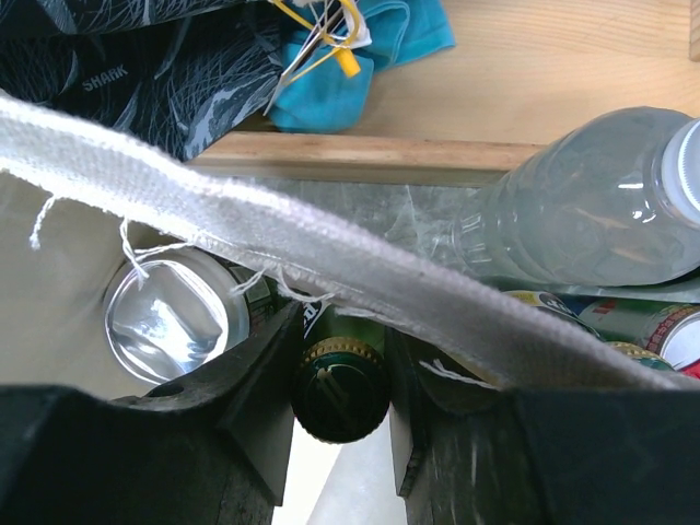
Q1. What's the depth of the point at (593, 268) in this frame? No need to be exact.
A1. About 16 cm.

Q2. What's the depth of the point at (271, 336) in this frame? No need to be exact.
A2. About 10 cm.

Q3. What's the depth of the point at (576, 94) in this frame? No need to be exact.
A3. About 30 cm.

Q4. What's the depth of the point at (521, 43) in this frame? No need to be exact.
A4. About 30 cm.

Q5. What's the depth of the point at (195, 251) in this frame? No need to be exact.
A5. About 16 cm.

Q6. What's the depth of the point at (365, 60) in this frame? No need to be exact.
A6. About 27 cm.

